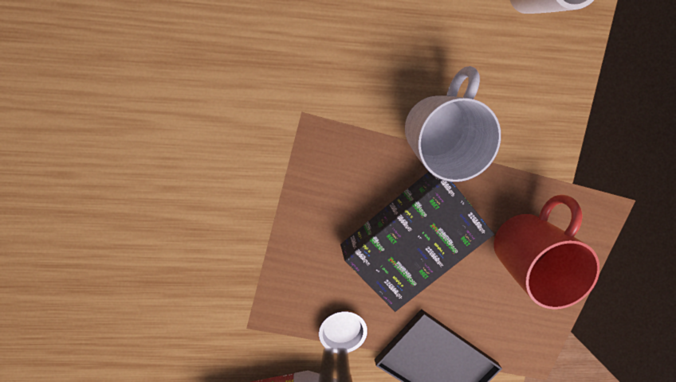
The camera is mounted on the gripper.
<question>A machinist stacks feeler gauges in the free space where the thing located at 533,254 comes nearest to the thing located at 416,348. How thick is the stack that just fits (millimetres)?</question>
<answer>107</answer>
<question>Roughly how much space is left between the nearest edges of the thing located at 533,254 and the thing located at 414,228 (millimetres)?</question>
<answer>26</answer>
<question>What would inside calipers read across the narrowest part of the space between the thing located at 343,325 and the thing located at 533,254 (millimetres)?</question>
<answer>178</answer>
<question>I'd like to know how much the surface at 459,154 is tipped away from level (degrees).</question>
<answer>84</answer>
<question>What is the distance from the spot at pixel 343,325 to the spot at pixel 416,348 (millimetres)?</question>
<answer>105</answer>
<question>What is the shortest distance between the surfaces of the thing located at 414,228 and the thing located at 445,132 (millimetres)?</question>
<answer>6</answer>
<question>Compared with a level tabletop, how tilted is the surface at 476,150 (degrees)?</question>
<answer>86</answer>
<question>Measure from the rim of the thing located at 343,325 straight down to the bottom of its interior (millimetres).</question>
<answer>12</answer>
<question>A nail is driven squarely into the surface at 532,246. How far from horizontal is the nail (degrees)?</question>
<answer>2</answer>
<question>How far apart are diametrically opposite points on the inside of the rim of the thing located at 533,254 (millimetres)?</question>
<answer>74</answer>
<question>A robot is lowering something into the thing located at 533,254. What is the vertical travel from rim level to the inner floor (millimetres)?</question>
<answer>79</answer>
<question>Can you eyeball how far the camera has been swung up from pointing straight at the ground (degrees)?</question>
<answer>19</answer>
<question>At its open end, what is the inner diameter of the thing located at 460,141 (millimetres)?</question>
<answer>75</answer>
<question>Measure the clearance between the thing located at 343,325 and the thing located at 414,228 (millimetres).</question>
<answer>42</answer>
